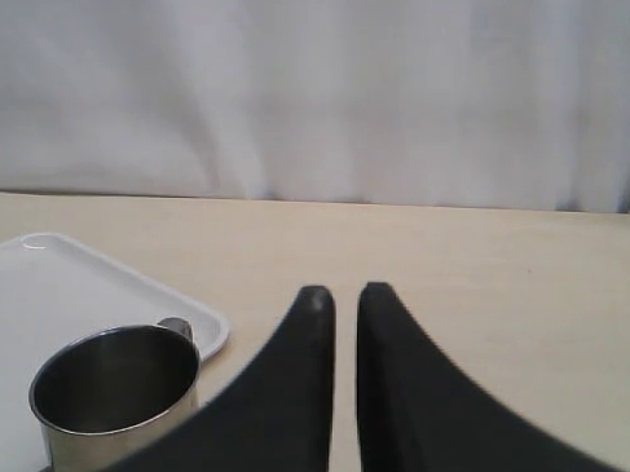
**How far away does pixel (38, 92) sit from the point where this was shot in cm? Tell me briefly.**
Maybe 68.2 cm.

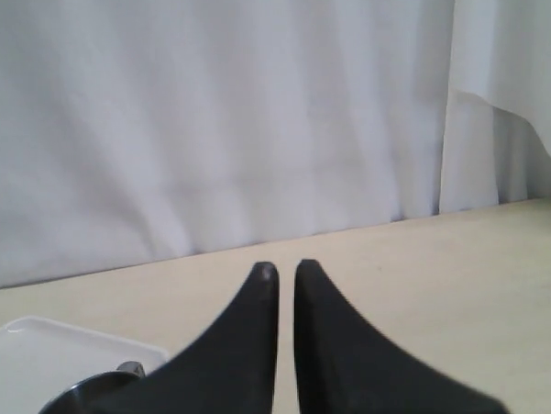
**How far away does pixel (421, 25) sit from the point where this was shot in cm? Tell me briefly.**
Maybe 63.9 cm.

